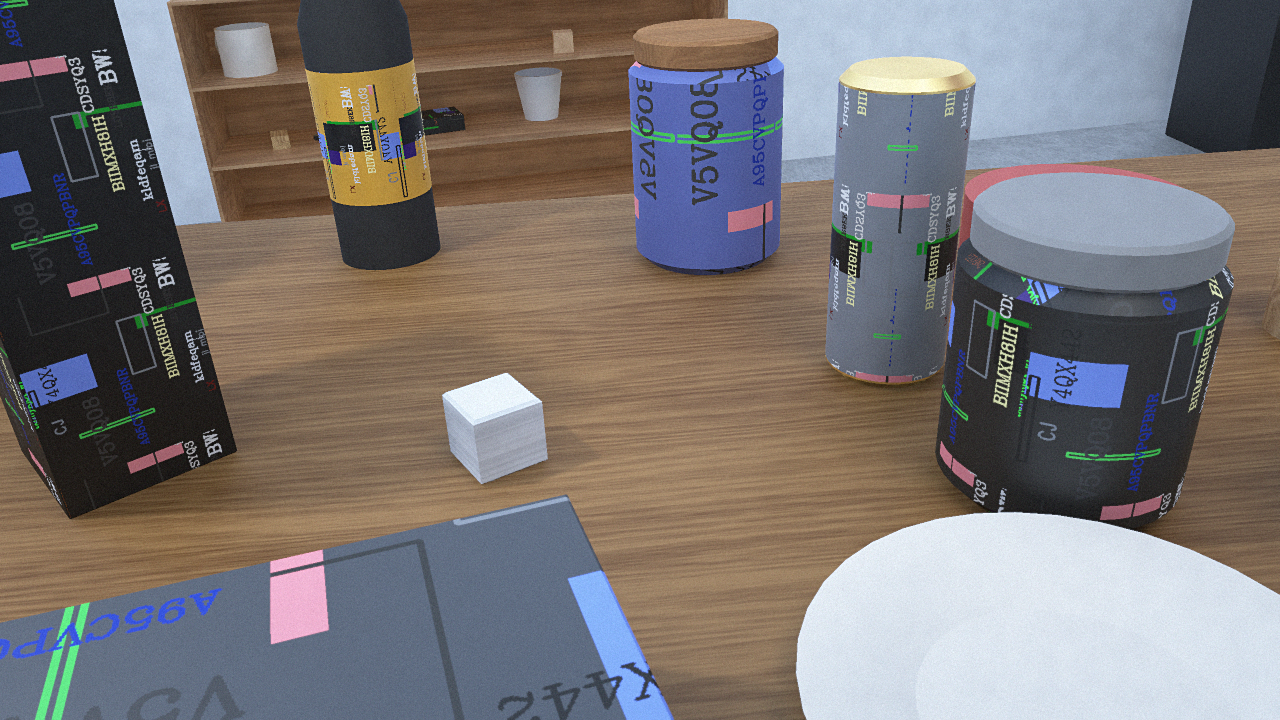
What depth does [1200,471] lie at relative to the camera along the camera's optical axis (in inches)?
14.53

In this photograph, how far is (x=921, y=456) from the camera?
38.6 cm

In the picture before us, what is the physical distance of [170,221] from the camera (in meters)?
0.363

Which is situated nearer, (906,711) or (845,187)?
(906,711)

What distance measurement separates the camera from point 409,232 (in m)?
0.582

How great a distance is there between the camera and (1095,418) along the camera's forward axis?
31.1 cm

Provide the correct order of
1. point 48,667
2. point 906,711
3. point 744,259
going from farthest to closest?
point 744,259
point 906,711
point 48,667

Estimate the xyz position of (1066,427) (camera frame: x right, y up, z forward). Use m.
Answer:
(0.137, -0.022, 0.315)

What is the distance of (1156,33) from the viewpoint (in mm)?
3004

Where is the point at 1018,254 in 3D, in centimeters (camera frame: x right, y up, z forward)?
(11.8, 3.3, 30.7)

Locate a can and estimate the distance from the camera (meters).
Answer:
(896,216), 0.395 meters

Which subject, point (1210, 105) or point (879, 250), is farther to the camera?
point (1210, 105)

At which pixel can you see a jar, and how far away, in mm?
(707,144), 517 mm

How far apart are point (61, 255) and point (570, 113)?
1593 millimetres

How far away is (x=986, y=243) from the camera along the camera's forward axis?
31.9cm

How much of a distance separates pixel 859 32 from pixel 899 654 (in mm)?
2770

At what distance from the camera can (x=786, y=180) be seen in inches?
108.22

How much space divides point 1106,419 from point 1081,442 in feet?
0.036

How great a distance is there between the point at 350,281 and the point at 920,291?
329mm
